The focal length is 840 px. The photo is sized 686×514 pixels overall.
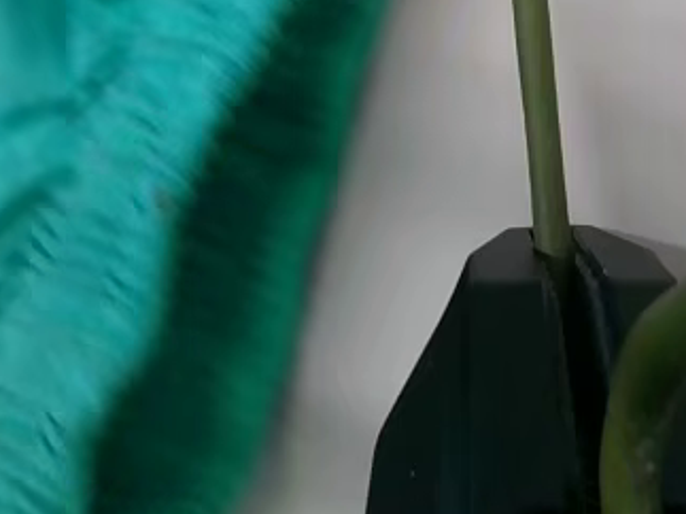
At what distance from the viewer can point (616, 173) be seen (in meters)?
0.093

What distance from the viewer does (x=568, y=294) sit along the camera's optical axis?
8.1cm

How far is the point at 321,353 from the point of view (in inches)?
4.20

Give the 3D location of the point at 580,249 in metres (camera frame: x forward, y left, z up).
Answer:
(0.080, -0.023, 0.001)

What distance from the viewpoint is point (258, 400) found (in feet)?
0.345

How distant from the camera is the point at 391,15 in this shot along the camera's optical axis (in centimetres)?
10.3

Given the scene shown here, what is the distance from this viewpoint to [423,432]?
0.066 metres

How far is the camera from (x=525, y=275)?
78 millimetres

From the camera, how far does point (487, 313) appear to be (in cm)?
7.3

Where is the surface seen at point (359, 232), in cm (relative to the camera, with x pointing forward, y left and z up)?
(10.6, -0.2, 0.3)

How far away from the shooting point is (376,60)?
0.341 feet

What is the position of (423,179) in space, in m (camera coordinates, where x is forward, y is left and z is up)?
(0.103, -0.010, 0.010)
